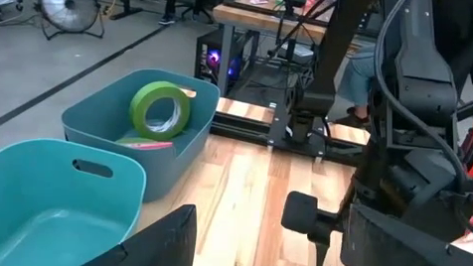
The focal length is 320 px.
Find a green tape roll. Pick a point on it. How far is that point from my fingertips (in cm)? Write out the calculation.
Where the fingertips would meet: pixel (275, 218), depth ~ 11.0 cm
Green tape roll: pixel (160, 89), depth ~ 60.1 cm
Forward = object depth - fingertip depth = 60.1 - 11.0 = 49.1 cm
Right of the fingertips ~ -16.9 cm
Down from the fingertips ~ -15.4 cm
Total distance = sqrt(forward**2 + right**2 + down**2) = sqrt(49.1**2 + (-16.9)**2 + (-15.4)**2) = 54.2 cm
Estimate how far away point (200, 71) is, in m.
2.479
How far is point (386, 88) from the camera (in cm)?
31.0
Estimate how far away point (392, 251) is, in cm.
8.0
